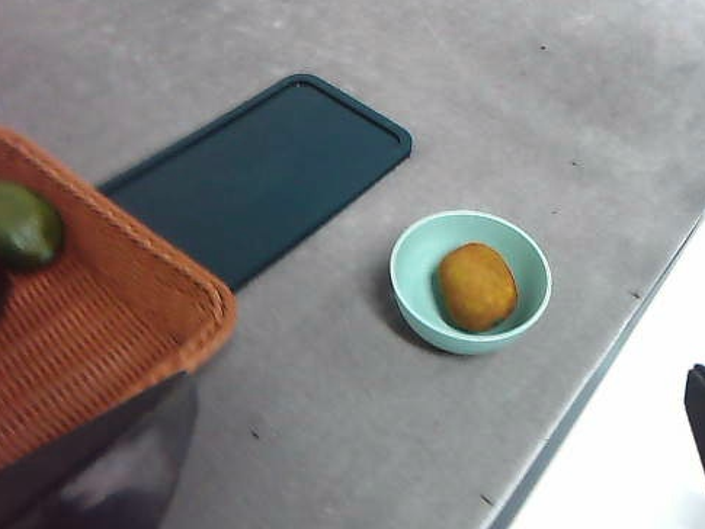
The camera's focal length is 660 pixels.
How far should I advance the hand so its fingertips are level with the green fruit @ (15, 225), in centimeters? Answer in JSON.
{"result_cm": 32}
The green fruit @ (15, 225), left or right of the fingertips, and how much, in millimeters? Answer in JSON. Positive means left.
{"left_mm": 297}
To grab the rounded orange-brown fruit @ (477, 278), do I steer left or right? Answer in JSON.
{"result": "right"}
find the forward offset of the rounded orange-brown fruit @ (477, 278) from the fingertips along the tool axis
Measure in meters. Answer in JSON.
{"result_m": 0.35}
